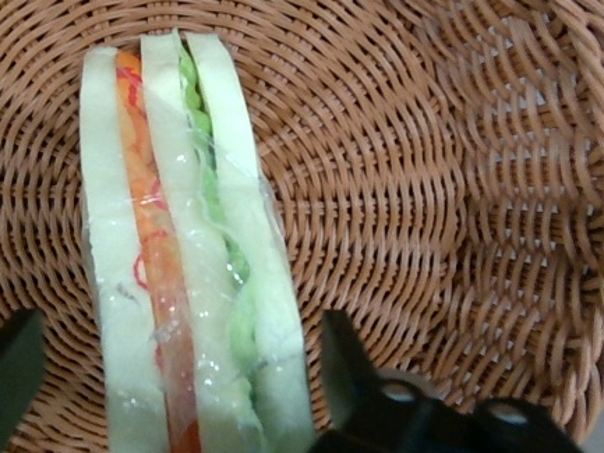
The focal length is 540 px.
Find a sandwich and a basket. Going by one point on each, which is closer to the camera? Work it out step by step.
Sandwich: at (189, 269), depth ≈ 13.1 cm
Basket: at (424, 36), depth ≈ 19.4 cm
Comparison: 13.1 < 19.4
Closer: sandwich
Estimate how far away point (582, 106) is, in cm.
16.4
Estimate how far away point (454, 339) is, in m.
0.204
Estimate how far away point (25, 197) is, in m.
0.205
